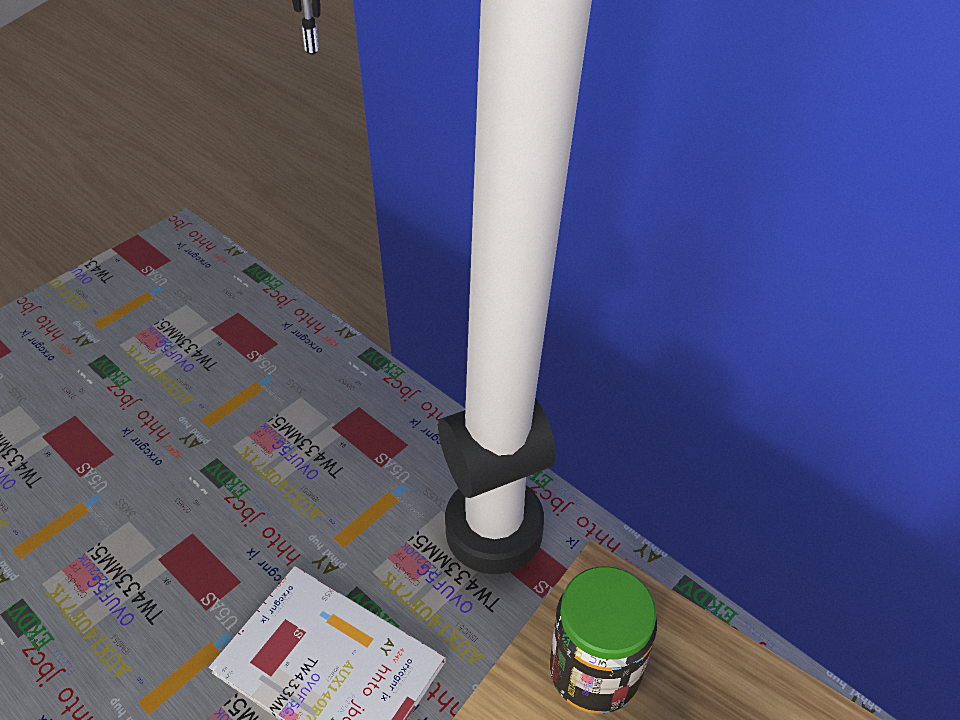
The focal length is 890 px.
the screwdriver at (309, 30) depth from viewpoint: 95.4 centimeters
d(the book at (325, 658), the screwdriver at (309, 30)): 64.0 centimeters
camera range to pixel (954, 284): 89.6 centimeters
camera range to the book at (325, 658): 79.9 centimeters
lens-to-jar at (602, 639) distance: 69.6 centimeters
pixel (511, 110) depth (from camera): 48.3 centimeters
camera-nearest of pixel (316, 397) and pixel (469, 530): pixel (469, 530)
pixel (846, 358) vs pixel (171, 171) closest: pixel (846, 358)
